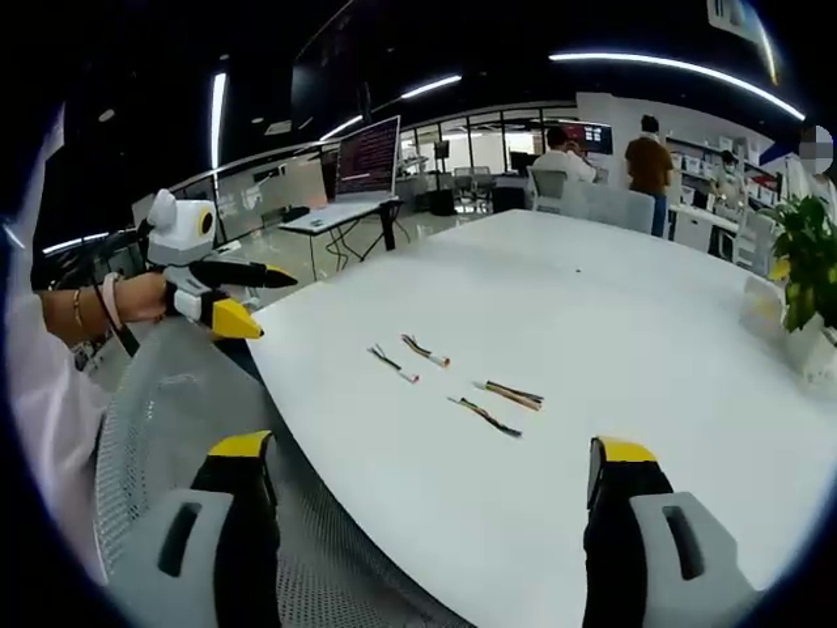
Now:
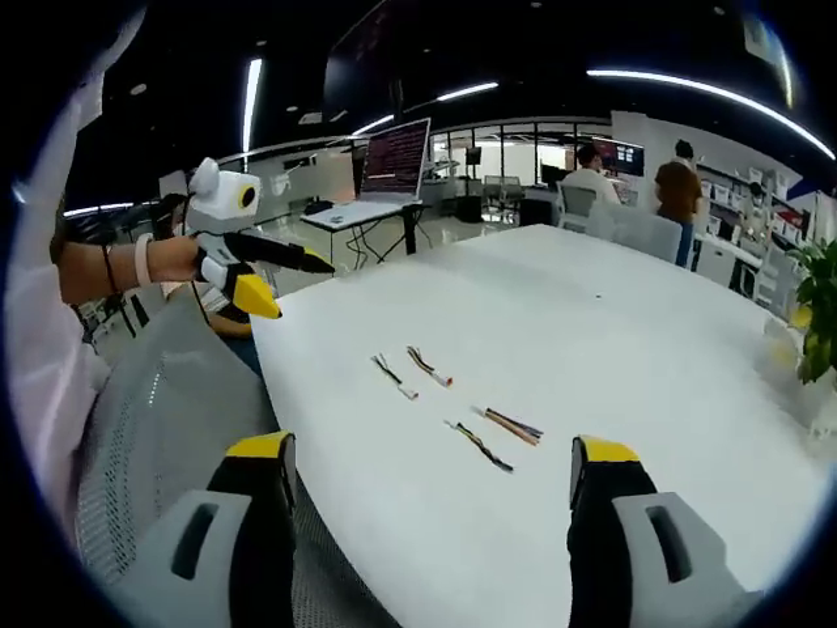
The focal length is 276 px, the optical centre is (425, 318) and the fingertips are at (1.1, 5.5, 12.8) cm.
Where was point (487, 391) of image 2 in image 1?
[484, 366]
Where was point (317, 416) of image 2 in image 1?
[321, 411]
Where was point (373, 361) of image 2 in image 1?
[370, 352]
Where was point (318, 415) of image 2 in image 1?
[322, 409]
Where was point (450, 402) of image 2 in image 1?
[450, 380]
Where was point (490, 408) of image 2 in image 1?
[490, 381]
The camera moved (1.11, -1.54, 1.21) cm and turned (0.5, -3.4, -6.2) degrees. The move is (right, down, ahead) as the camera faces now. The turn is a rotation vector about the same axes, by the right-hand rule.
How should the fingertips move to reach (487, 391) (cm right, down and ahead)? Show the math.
In image 1: (484, 366)
Lens distortion: too large to triangulate
Depth ≈ 31.1 cm
Right of the camera ≈ 7.2 cm
Down from the camera ≈ 8.6 cm
Offset = (right, down, depth) - fingertips = (7.2, 8.6, 31.1) - (1.1, 5.5, 12.8) = (6.1, 3.1, 18.3) cm
Between the fingers? no
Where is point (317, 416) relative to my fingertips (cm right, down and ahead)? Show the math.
In image 1: (321, 411)
Lens distortion: too large to triangulate
Depth ≈ 28.7 cm
Right of the camera ≈ -12.5 cm
Down from the camera ≈ 11.4 cm
Offset = (right, down, depth) - fingertips = (-12.5, 11.4, 28.7) - (1.1, 5.5, 12.8) = (-13.6, 5.9, 15.9) cm
Between the fingers? no
